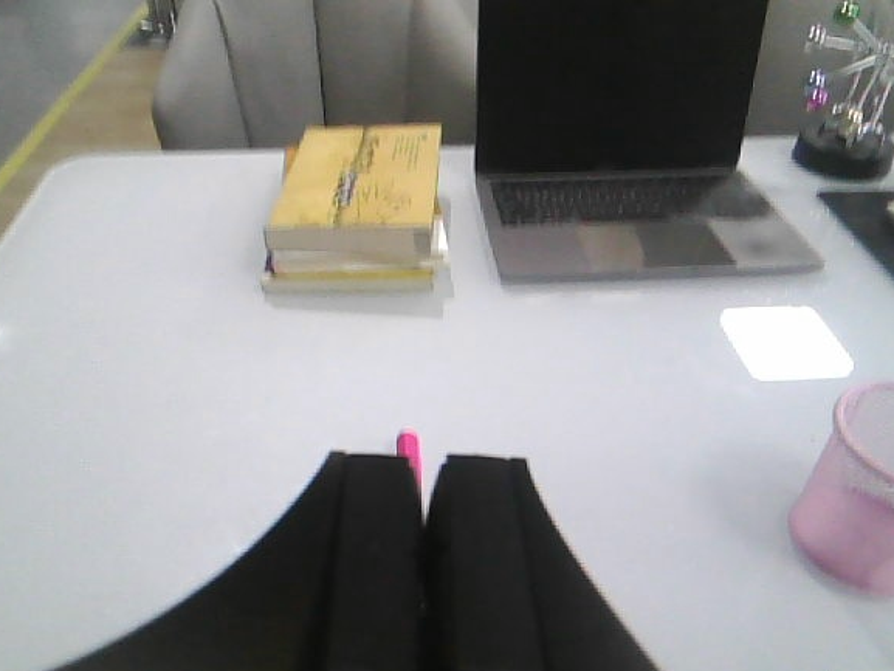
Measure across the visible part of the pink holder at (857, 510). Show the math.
True size ≈ 11.4 cm
Edges: (855, 389), (855, 586)
Apparent size = 586 - 389 = 197 px
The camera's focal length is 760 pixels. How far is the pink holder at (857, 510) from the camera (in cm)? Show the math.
Distance from the camera = focal length * true size / apparent size = 760 * 11.4 / 197 = 44.0 cm
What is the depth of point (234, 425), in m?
0.551
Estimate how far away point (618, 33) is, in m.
0.776
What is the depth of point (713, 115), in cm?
82.4
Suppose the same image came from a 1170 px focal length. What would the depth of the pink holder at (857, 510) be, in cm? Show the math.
Distance from the camera = focal length * true size / apparent size = 1170 * 11.4 / 197 = 67.7 cm
